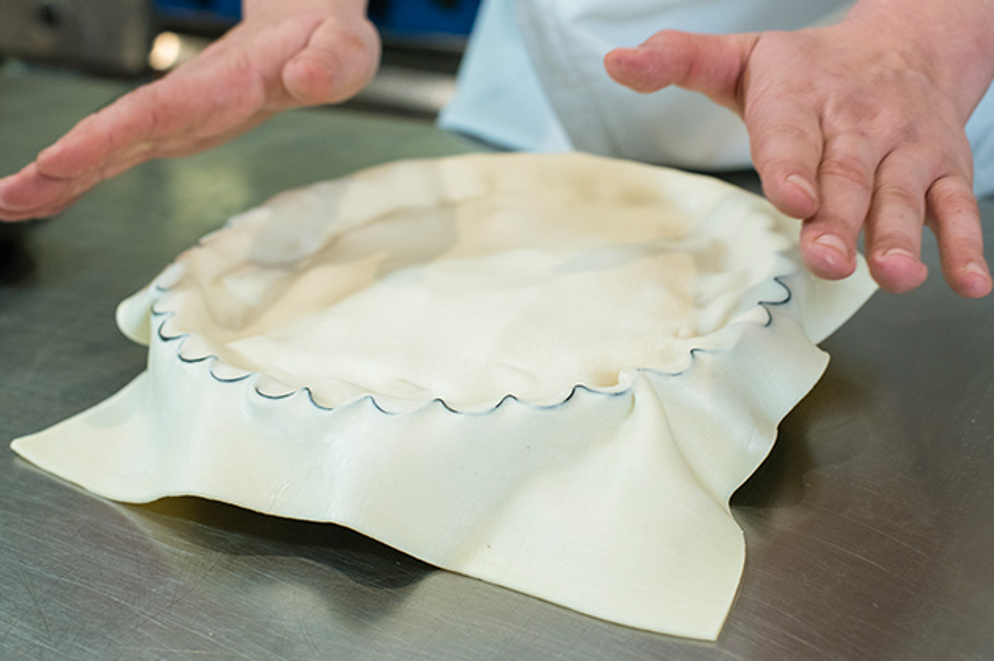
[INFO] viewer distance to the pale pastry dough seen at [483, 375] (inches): 23
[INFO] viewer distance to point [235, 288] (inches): 27
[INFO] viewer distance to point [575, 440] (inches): 21
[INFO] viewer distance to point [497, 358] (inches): 24
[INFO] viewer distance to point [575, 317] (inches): 25
